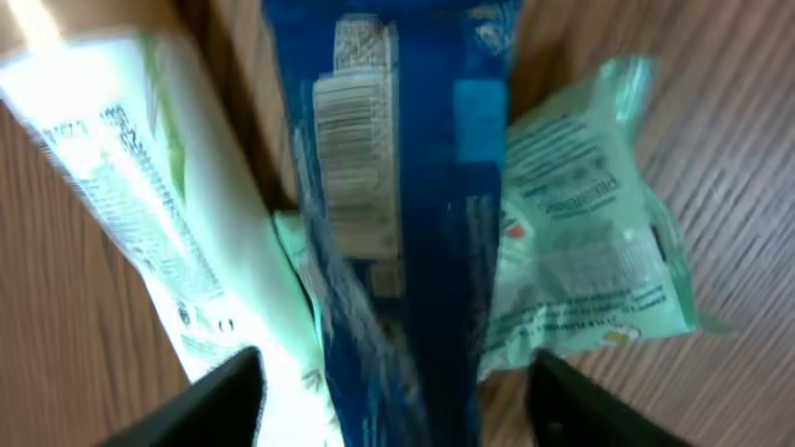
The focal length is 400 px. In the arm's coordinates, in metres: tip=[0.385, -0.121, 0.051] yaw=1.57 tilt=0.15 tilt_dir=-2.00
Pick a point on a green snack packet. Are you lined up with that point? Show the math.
Green snack packet: at (594, 287)
Where the gripper would land: (415, 260)
Gap right in the picture ≈ 0.049 m
Gap up in the picture ≈ 0.014 m (as if seen from straight overhead; perspective puts the point's pixel below the landing spot)
Picture right, in the arm's axes = (cos(yaw), sin(yaw)) = (cos(1.57), sin(1.57)) = (0.001, 1.000)
Picture up, in the arm's axes = (-sin(yaw), cos(yaw)) = (-1.000, 0.001)
Move = gap right · picture right + gap up · picture up = 0.049 · (0.001, 1.000) + 0.014 · (-1.000, 0.001) = (-0.014, 0.049) m
Target = tip + move = (0.385, -0.121) + (-0.014, 0.049) = (0.371, -0.072) m
Distance to move = √((-0.014)² + 0.049²) = 0.051 m
Lined up (within 0.02 m)? 0.051 ≥ 0.02, so no
